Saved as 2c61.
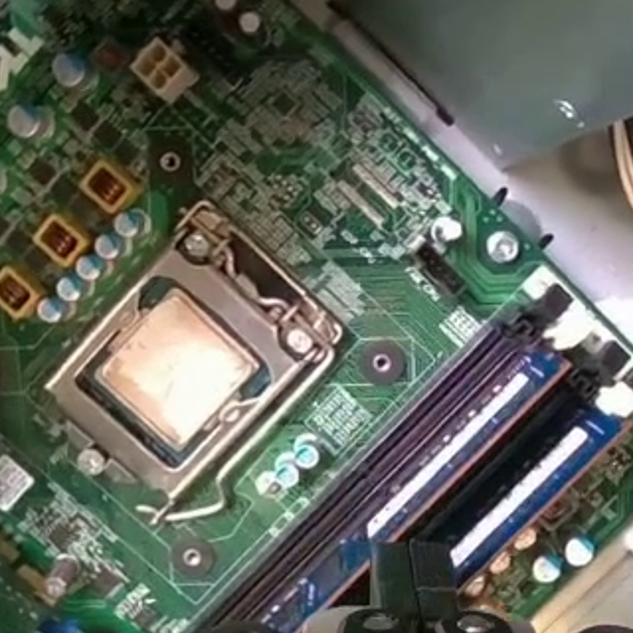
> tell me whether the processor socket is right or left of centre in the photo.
left
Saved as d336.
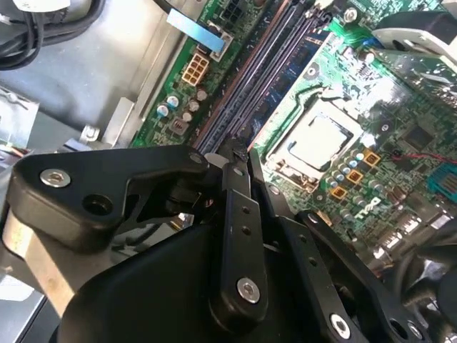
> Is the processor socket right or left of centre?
right
